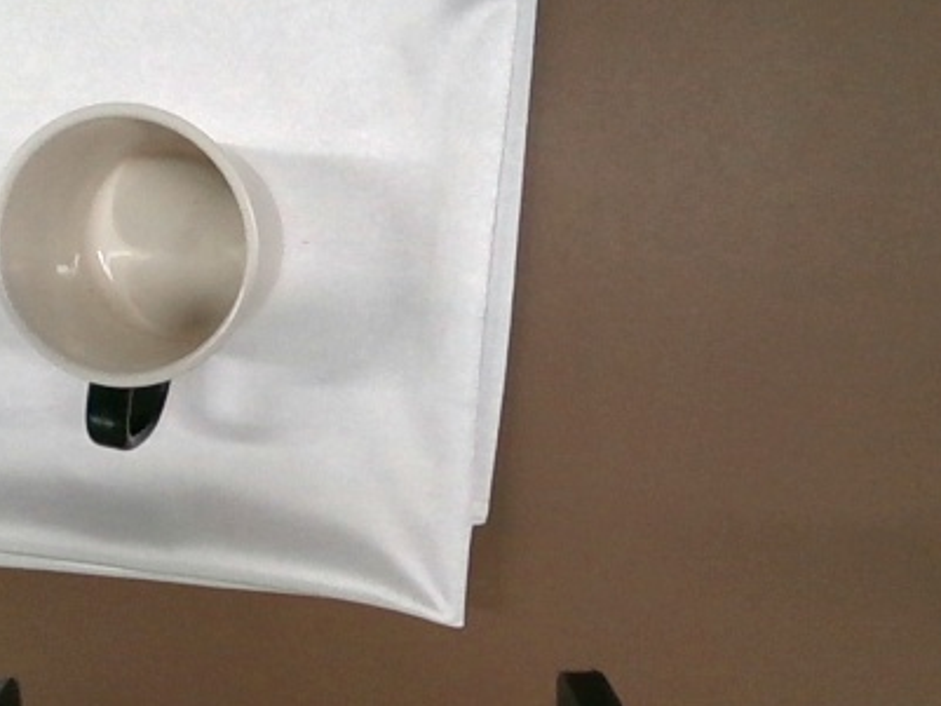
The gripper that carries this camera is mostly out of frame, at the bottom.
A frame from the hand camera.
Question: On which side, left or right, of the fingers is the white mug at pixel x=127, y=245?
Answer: left

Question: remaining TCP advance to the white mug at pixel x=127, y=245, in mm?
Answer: roughly 239 mm

